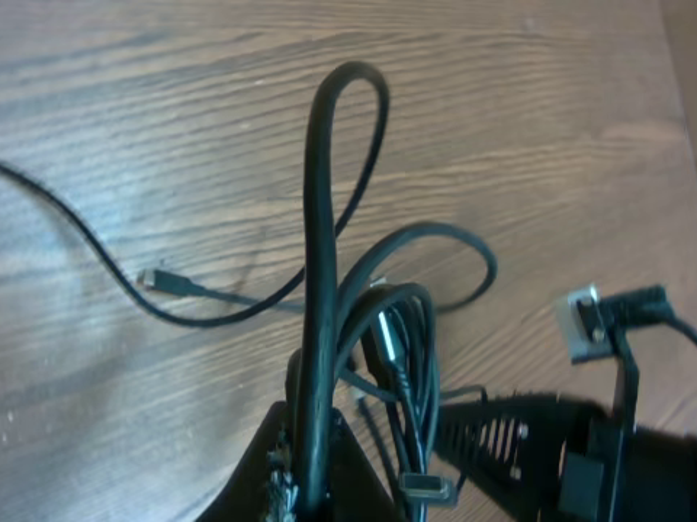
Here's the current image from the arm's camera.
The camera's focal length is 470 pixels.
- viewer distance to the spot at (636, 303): 0.257 metres
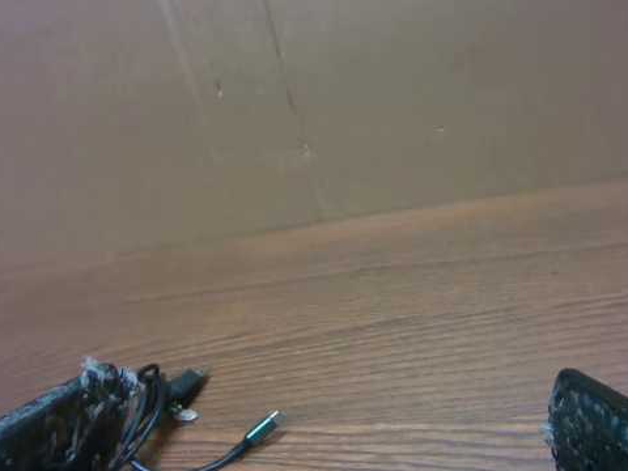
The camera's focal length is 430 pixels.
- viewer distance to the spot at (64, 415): 0.078 metres
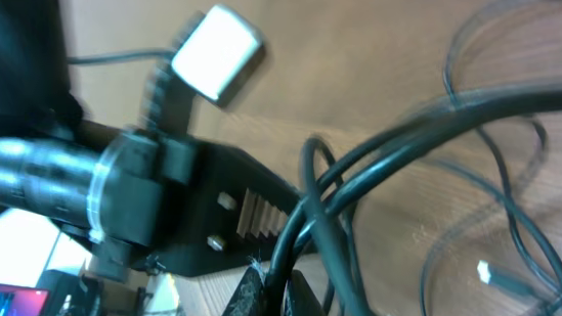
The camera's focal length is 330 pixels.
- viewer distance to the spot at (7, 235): 2.970 metres
